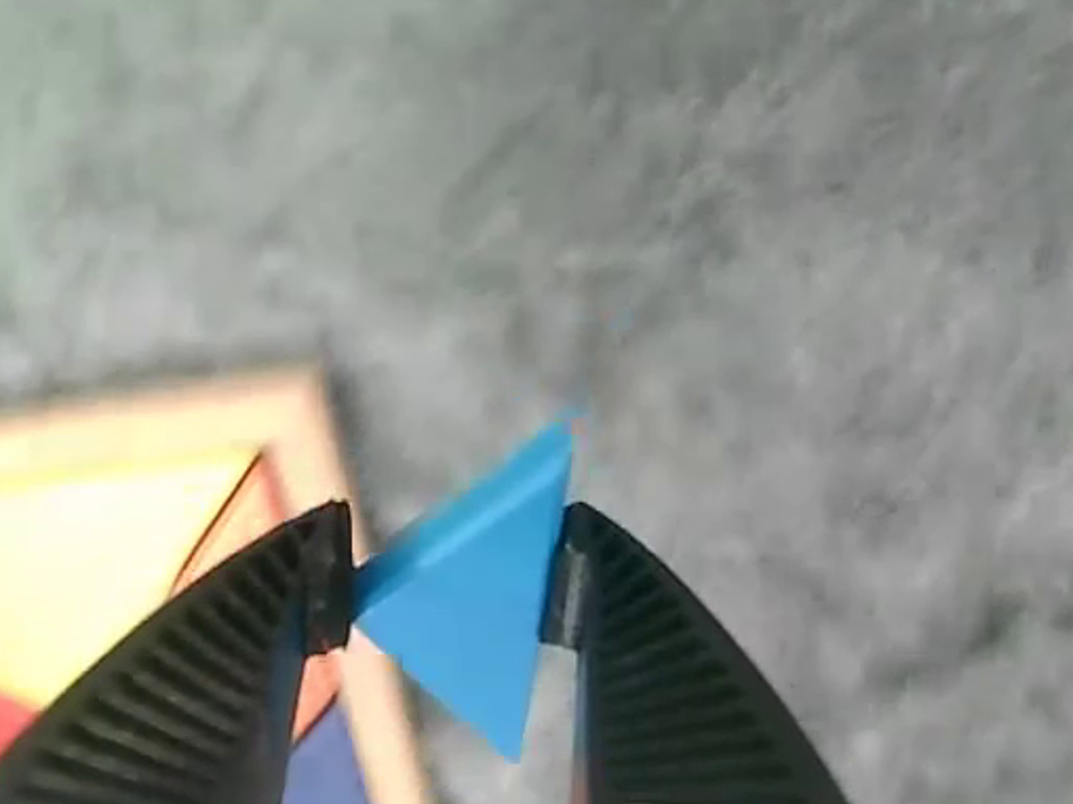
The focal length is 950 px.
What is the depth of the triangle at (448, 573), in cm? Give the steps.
True size ~ 2.3 cm
Opposite edges: (369, 559), (546, 591)
Size in the image = sqrt((546 - 369)**2 + (591 - 559)**2) = 180 px
Distance = focal length * true size / size in the image = 950 * 2.3 / 180 = 12.1 cm
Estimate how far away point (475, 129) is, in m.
0.137
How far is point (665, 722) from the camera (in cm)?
8.9
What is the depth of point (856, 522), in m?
0.164
